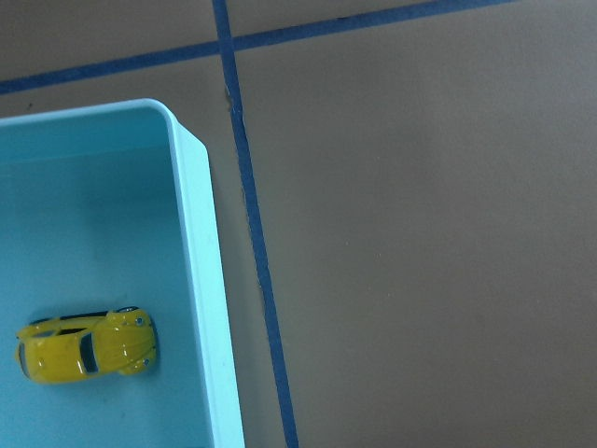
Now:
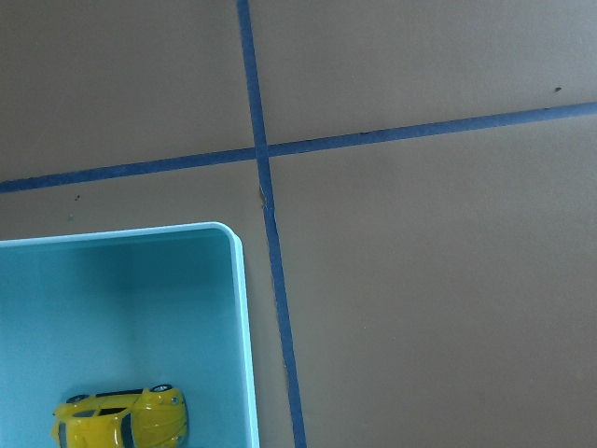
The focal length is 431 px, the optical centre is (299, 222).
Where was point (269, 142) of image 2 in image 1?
[234, 33]
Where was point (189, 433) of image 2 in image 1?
[160, 358]
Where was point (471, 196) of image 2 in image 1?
[469, 89]
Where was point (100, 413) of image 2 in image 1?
[59, 332]
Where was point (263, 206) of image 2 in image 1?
[230, 109]
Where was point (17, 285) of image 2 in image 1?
out of view
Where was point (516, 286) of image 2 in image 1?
[522, 192]
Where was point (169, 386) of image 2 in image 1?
[135, 308]
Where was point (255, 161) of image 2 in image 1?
[219, 56]
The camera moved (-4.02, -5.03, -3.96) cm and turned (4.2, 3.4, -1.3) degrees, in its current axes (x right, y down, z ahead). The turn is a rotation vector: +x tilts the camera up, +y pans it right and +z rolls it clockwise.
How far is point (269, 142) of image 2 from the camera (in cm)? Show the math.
Match in image 1: (234, 33)
Lens distortion: small
Without the rotation = (234, 33) rotated by (-4.2, -3.4, 1.3) degrees = (214, 66)
Disparity in y = 66 - 142 = -76 px
Pixels from centre = 66 - 222 = -156 px
Depth = (focal length * move down - pixels from centre * move ahead) / disparity = (431 * (-5.03) - (-156) * (-3.96)) / (-76) = (-2167.93 - 617.76) / (-76) = -2785.69 / (-76) = 36.7 cm
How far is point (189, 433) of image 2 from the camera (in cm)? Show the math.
Match in image 1: (160, 358)
Lens distortion: small
Without the rotation = (160, 358) rotated by (-4.2, -3.4, 1.3) degrees = (123, 393)
Disparity in x = 123 - 189 = -66 px
Pixels from centre = 123 - 299 = -176 px
Depth = (focal length * move right - pixels from centre * move ahead) / disparity = (431 * (-4.02) - (-176) * (-3.96)) / (-66) = (-1732.62 - 696.96) / (-66) = -2429.58 / (-66) = 36.8 cm
